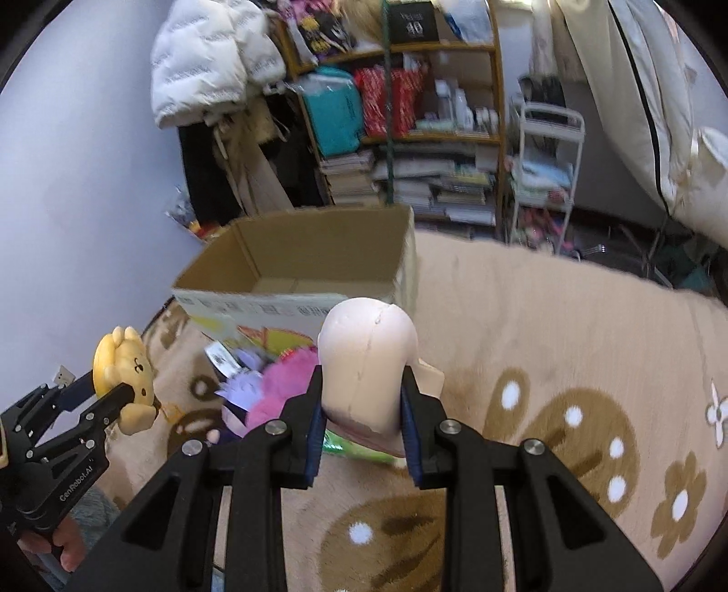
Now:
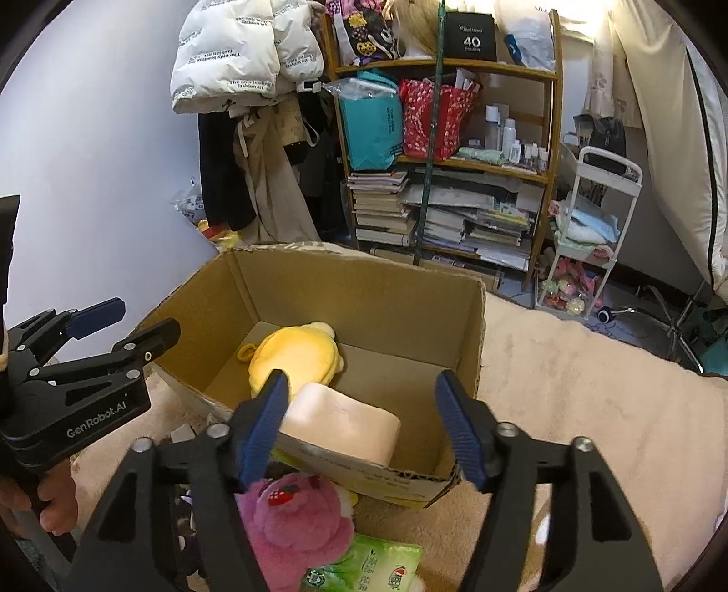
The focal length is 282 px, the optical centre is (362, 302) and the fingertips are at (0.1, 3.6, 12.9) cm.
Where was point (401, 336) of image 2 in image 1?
[365, 264]
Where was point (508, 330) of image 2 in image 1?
[454, 253]
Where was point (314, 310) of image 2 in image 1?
[300, 259]
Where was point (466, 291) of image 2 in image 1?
[399, 217]
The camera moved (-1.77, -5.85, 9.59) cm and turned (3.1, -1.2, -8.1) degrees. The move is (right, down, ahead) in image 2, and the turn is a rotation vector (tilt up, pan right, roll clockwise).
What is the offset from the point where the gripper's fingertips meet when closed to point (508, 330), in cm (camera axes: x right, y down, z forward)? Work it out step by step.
In image 1: (454, 253)
Lens distortion: too large to triangulate
Estimated depth ≈ 28.7 cm
Right of the camera ≈ 16.5 cm
Down from the camera ≈ 3.1 cm
Offset = (right, down, depth) - fingertips = (16.5, 3.1, 28.7) - (0.1, 3.6, 12.9) = (16.4, -0.5, 15.8) cm
Between the fingers? no
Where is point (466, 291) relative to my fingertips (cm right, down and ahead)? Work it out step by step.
In image 1: (399, 217)
Lens distortion: small
With the camera's turn undone = (399, 217) rotated by (-3.1, 1.2, 8.1) degrees = (415, 239)
Disparity in y = 239 - 291 = -52 px
Pixels from centre = 239 - 302 = -63 px
Depth = (focal length * move down - pixels from centre * move ahead) / disparity = (282 * (-5.85) - (-63) * 9.59) / (-52) = (-1649.7 - (-604.17)) / (-52) = -1045.53 / (-52) = 20.1 cm
Right of the camera ≈ 7.8 cm
Down from the camera ≈ -0.9 cm
Offset = (right, down, depth) - fingertips = (7.8, -0.9, 20.1) - (0.1, 3.6, 12.9) = (7.7, -4.5, 7.2) cm
Between the fingers? no
